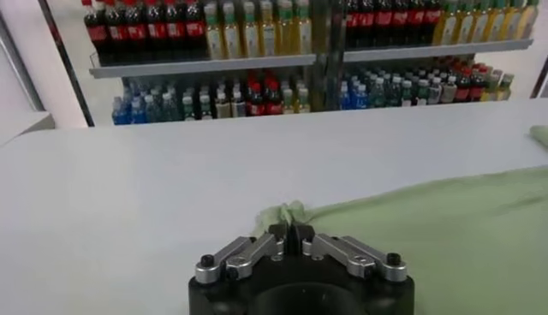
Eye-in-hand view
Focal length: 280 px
The surface at (x=364, y=149) is at a depth of 0.33 meters.
In this image, the depth of the surface at (x=467, y=151) is roughly 0.32 meters.
Looking through the camera, the surface at (x=248, y=62) is about 1.12 meters away.
The surface at (x=80, y=228) and the surface at (x=350, y=21) sit about 1.19 meters from each other.
The depth of the surface at (x=264, y=86) is 1.27 meters.
